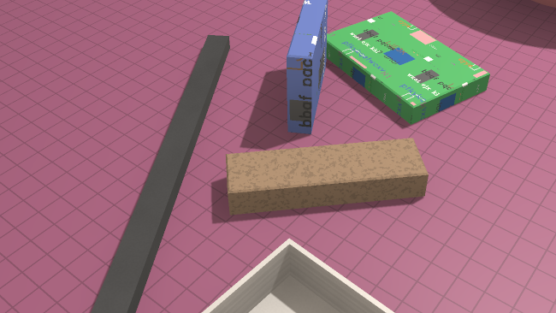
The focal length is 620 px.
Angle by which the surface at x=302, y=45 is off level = 0°
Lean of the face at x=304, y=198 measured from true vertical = 0°
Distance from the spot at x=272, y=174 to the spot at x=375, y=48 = 128 mm
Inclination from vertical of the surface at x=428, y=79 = 90°
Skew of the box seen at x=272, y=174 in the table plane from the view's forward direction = 85°
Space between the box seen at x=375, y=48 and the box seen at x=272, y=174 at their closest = 28 mm
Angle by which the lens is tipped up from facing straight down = 48°
